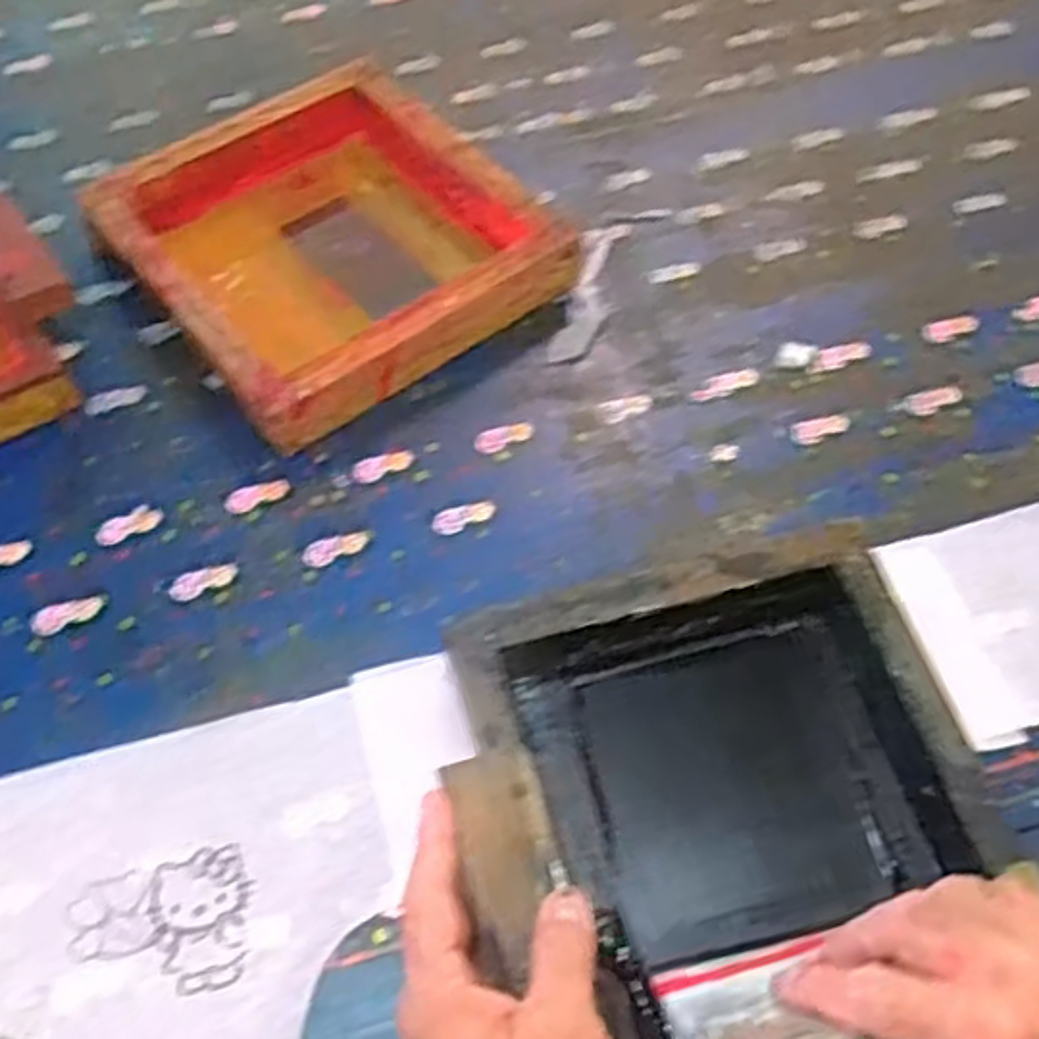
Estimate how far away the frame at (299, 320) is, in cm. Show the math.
Endpoints: (81, 197), (580, 267)
Physical size ~ 34.4 cm
Apparent size = sqrt((580 - 81)**2 + (267 - 197)**2) = 504 px
Focal length ~ 1090 px
Depth = focal length * physical size / apparent size = 1090 * 34.4 / 504 = 74.4 cm
